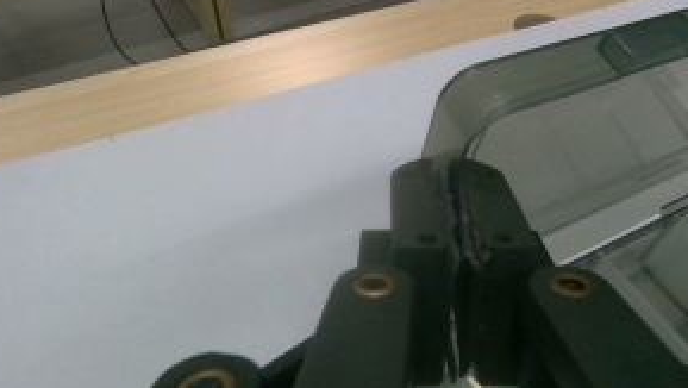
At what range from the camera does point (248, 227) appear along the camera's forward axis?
27.8 cm

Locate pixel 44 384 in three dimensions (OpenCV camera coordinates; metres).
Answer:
(-0.123, 0.079, 0.229)

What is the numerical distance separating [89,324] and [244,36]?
1.418 metres

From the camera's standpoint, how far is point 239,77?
0.397 meters

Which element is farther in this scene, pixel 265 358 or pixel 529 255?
pixel 265 358

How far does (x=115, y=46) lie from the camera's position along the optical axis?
5.082 ft

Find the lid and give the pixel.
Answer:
(627, 110)

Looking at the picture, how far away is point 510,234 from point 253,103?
0.282 meters

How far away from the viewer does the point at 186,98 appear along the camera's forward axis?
1.249ft

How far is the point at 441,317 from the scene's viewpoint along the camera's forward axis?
79 mm

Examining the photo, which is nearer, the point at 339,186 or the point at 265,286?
the point at 265,286

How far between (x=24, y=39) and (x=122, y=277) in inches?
63.70

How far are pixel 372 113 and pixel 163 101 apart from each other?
0.506 ft

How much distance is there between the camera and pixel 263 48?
1.375 ft

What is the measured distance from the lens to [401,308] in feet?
0.221

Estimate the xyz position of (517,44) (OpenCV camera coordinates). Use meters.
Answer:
(0.135, -0.117, 0.387)

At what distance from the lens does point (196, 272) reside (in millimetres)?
261

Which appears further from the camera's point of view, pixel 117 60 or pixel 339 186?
pixel 117 60
